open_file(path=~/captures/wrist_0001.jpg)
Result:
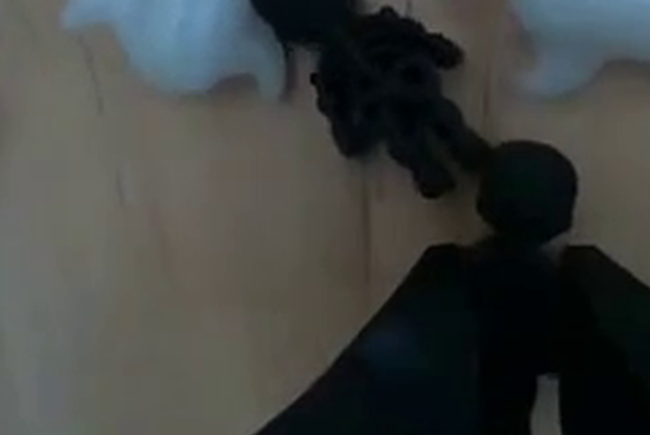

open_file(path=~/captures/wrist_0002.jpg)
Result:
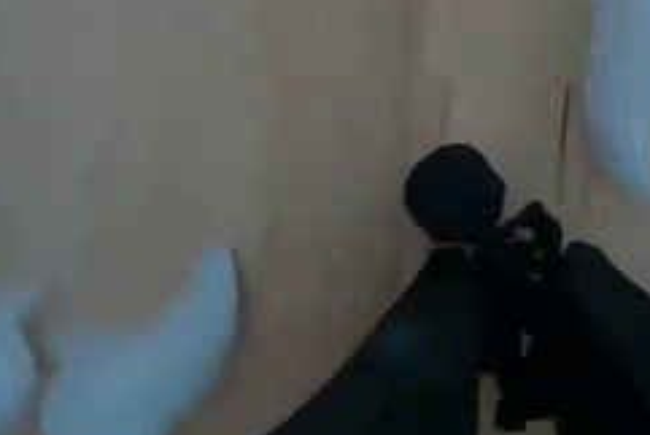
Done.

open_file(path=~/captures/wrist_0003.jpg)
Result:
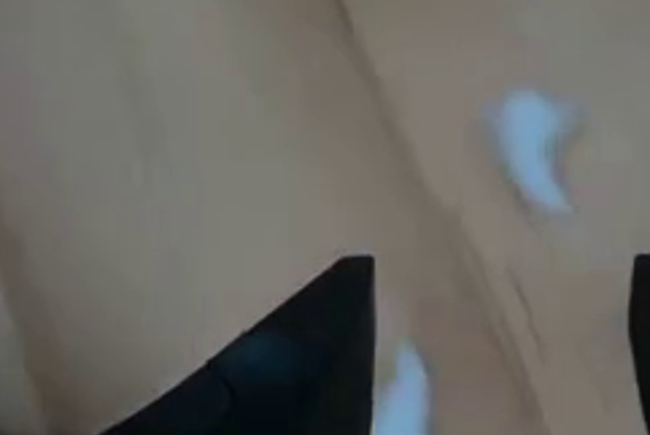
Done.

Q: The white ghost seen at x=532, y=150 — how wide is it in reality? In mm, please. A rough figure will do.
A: 18
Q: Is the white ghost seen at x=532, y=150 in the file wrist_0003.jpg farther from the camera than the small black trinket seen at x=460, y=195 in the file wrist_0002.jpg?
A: Yes.
